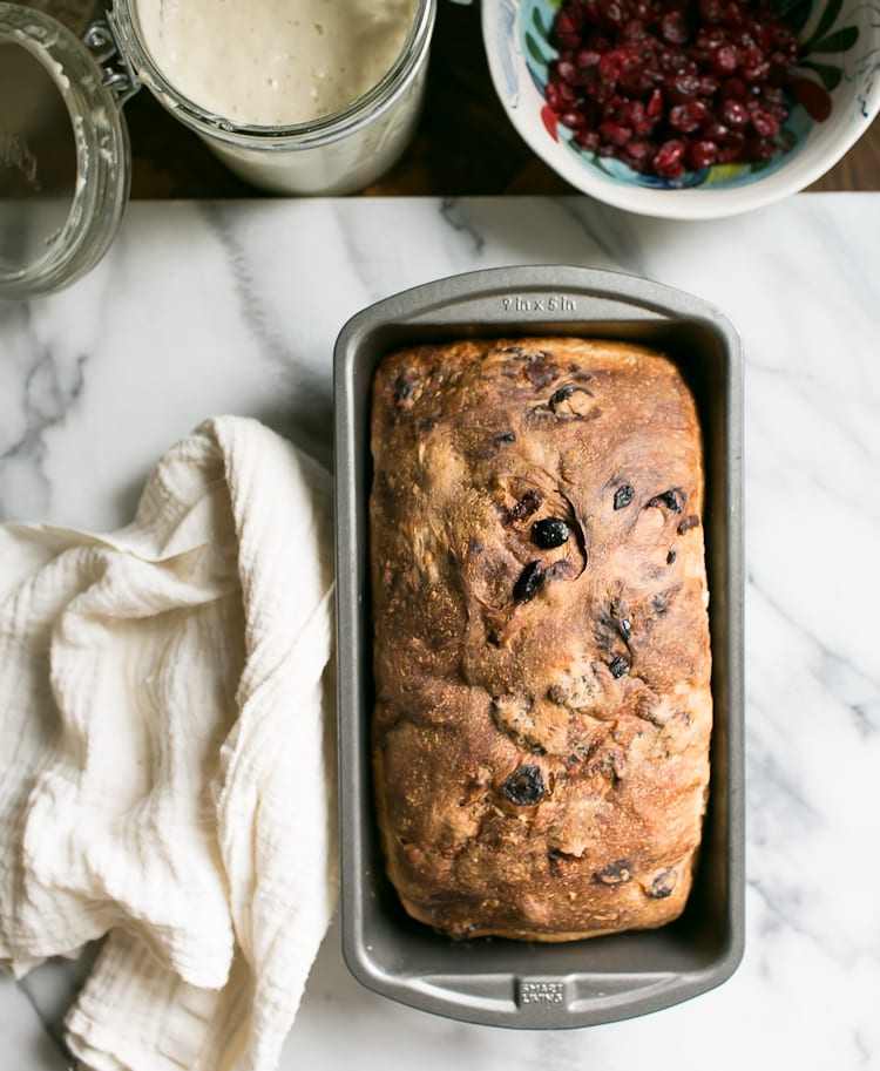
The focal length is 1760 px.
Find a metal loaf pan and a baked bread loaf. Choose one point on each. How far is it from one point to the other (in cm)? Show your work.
Metal loaf pan: at (722, 853), depth ≈ 62.1 cm
Baked bread loaf: at (539, 634), depth ≈ 59.7 cm
Offset in the image plane ≈ 10.3 cm
Depth offset = 62.1 − 59.7 = 2.4 cm
Straight-line distance = √(offset in the image plane² + depth offset²) = √(10.3² + 2.4²) = 10.6 cm
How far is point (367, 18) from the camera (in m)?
0.633
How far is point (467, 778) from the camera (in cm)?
60.5
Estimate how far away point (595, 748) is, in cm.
60.2
